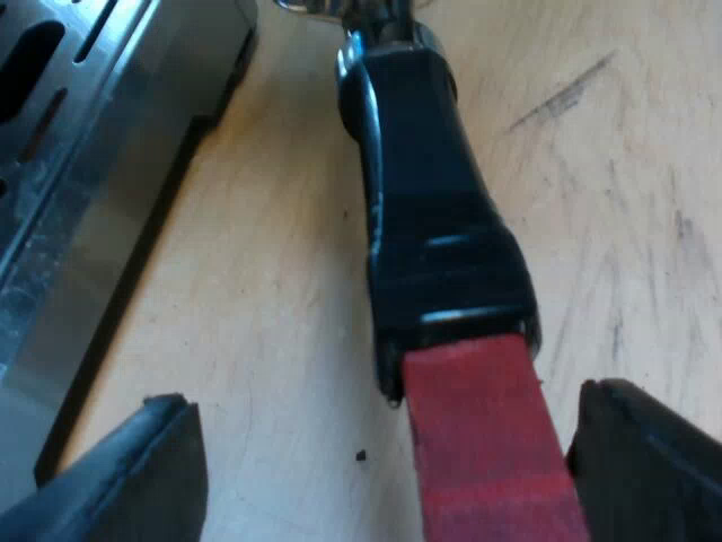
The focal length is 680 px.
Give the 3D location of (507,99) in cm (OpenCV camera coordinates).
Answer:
(6.2, -8.6, 31.2)

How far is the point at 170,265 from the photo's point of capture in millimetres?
282

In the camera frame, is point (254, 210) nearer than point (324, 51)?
Yes

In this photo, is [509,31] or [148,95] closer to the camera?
[148,95]

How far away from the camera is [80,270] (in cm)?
23.1

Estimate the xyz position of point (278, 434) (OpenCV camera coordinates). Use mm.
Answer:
(-32, 51, 240)

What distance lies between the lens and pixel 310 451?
0.236 m

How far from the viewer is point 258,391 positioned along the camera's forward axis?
25.0 cm

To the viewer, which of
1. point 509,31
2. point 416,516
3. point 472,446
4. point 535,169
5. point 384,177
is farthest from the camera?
point 509,31

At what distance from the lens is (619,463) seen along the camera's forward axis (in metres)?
0.102

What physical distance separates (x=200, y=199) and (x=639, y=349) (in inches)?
7.41

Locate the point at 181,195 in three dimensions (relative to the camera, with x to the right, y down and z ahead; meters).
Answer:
(-0.083, -0.040, 0.301)

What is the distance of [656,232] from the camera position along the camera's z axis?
268 mm

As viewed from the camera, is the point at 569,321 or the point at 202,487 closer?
the point at 202,487

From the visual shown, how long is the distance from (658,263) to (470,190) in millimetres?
173

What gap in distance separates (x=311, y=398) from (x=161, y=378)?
0.058m

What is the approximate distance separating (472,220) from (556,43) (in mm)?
253

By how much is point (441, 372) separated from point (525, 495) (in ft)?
0.066

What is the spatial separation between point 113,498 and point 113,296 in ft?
0.663

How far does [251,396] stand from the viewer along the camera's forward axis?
24.9 centimetres

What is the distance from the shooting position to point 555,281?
261 mm

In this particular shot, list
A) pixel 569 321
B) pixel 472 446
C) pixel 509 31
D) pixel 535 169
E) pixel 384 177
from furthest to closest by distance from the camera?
pixel 509 31 → pixel 535 169 → pixel 569 321 → pixel 384 177 → pixel 472 446

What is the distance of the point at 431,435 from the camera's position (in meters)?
0.091
